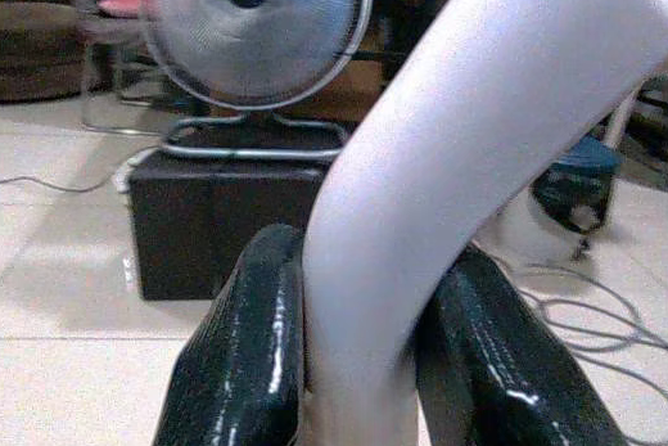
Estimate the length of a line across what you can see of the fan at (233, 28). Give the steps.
Actual size ~ 40.6 cm
Endpoints: (144, 28), (365, 28)
Size in pixels = 365 - 144 = 221 px
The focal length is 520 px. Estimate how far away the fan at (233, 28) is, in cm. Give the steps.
Depth = focal length * actual size / size in pixels = 520 * 40.6 / 221 = 95.5 cm
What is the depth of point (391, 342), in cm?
7.8
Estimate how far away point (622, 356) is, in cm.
98.6
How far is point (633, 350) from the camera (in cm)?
100.5
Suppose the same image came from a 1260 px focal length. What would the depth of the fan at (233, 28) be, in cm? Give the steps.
Depth = focal length * actual size / size in pixels = 1260 * 40.6 / 221 = 231.5 cm
